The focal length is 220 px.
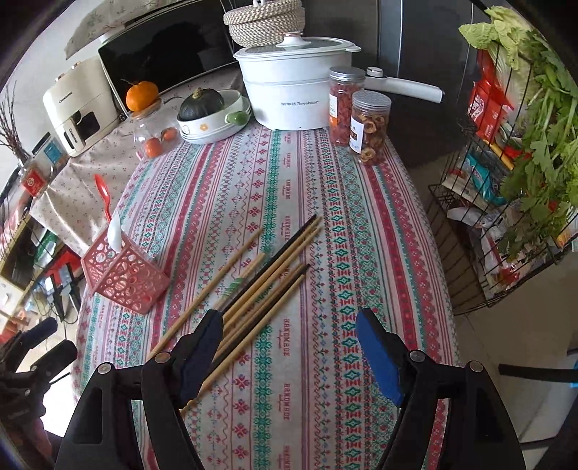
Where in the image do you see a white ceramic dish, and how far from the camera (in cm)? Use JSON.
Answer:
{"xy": [222, 120], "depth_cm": 36.9}

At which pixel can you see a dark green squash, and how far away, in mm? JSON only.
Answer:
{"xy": [201, 105], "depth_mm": 349}

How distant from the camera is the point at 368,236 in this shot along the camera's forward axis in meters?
0.27

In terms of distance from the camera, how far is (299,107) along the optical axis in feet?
1.10

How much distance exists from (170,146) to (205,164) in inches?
6.61

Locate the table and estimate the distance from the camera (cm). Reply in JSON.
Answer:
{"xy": [361, 224], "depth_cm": 28.4}

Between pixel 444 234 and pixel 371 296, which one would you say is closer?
pixel 371 296

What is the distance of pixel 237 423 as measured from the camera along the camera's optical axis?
0.18m

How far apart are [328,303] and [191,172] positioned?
13.59 inches

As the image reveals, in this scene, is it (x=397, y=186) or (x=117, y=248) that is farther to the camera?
(x=397, y=186)

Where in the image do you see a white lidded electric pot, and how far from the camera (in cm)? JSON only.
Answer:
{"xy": [289, 98], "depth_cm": 31.8}

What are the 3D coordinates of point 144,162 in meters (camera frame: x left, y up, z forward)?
(0.364, 0.229, 0.433)

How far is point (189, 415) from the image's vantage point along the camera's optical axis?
18.6cm

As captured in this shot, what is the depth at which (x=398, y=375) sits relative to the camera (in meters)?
0.07

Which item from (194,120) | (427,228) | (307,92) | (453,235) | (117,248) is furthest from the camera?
(453,235)

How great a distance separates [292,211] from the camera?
1.010 ft

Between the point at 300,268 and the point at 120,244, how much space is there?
20.6 centimetres

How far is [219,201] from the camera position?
33.3 centimetres

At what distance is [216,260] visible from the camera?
0.28 metres

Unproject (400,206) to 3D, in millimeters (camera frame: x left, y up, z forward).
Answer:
(-159, 69, 289)

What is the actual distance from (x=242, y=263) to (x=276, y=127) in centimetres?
29.0
